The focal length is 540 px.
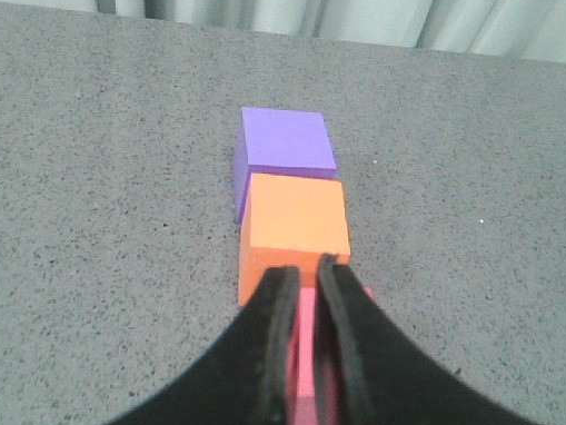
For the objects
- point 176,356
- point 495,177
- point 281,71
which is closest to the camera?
point 176,356

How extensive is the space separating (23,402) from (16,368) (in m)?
0.019

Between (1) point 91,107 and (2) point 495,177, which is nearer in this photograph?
(1) point 91,107

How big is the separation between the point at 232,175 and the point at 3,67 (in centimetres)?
21.6

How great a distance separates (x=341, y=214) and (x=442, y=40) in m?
0.386

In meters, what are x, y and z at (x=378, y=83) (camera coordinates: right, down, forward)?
(0.098, -0.132, 0.549)

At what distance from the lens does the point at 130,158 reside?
41.6 cm

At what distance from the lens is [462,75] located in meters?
0.593

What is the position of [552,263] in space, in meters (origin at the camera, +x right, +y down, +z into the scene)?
(0.211, 0.039, 0.425)

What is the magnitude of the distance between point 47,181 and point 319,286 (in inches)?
12.93

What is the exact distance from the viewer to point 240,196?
380 millimetres

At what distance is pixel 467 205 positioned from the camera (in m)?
0.451

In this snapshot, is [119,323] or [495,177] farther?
[495,177]

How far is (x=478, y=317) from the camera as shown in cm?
37.7

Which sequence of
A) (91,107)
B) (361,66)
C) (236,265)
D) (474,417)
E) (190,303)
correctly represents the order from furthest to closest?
(361,66) → (91,107) → (236,265) → (190,303) → (474,417)

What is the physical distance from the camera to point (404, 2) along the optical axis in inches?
22.59

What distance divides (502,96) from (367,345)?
1.850 feet

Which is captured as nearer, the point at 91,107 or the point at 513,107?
the point at 91,107

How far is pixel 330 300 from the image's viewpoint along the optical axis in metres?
0.100

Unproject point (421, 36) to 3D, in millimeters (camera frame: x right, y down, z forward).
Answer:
(163, -207, 623)

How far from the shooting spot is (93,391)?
0.984 feet

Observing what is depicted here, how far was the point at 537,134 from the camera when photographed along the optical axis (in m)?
0.542

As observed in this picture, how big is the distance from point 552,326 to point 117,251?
0.300 metres
